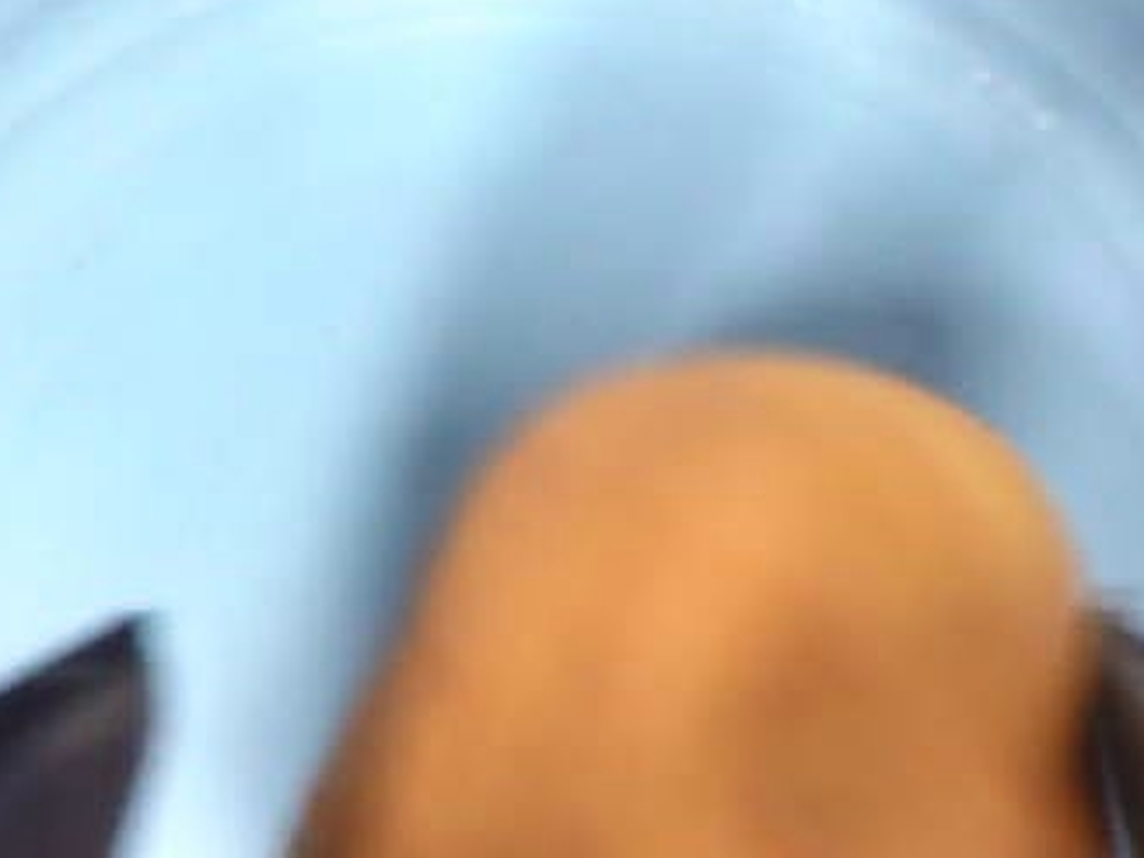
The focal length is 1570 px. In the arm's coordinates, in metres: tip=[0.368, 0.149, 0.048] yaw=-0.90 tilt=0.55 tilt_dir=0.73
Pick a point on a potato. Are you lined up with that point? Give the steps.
Potato: pixel (701, 740)
Spot straight below the gripper: (624, 653)
Offset right in the picture ≈ 0.006 m
Offset up in the picture ≈ -0.005 m
Picture right, in the arm's axes = (cos(yaw), sin(yaw)) = (cos(-0.90), sin(-0.90)) = (0.622, -0.783)
Picture up, in the arm's axes = (-sin(yaw), cos(yaw)) = (0.783, 0.622)
Move = offset right × picture right + offset up × picture up = 0.006 × (0.622, -0.783) + (-0.005) × (0.783, 0.622) = (0.000, -0.008) m
Target = tip + move = (0.368, 0.149) + (0.000, -0.008) = (0.368, 0.141) m
Length of the move = √(0.000² + (-0.008)²) = 0.008 m
Lined up (within 0.02 m)? 0.008 < 0.02, so yes
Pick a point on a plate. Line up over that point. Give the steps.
Plate: pixel (351, 215)
Spot straight below the gripper: (624, 653)
Offset right in the picture ≈ -0.031 m
Offset up in the picture ≈ 0.045 m
Picture right, in the arm's axes = (cos(yaw), sin(yaw)) = (cos(-0.90), sin(-0.90)) = (0.622, -0.783)
Picture up, in the arm's axes = (-sin(yaw), cos(yaw)) = (0.783, 0.622)
Move = offset right × picture right + offset up × picture up = -0.031 × (0.622, -0.783) + 0.045 × (0.783, 0.622) = (0.016, 0.052) m
Target = tip + move = (0.368, 0.149) + (0.016, 0.052) = (0.384, 0.201) m
Length of the move = √(0.016² + 0.052²) = 0.054 m
Lined up already (within 0.02 m)? 0.054 ≥ 0.02, so no
